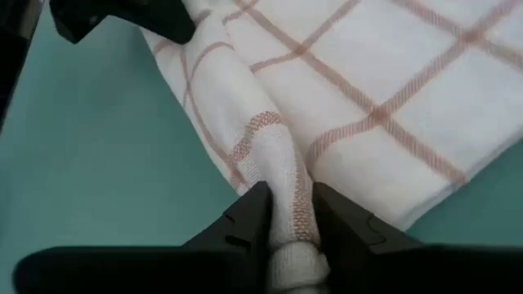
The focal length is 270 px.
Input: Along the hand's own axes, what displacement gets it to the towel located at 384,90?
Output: right by 4.9 cm, up by 3.7 cm, forward by 3.7 cm
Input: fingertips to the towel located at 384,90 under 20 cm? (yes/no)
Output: yes
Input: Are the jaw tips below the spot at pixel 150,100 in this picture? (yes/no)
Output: yes
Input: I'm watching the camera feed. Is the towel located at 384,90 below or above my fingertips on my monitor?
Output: above
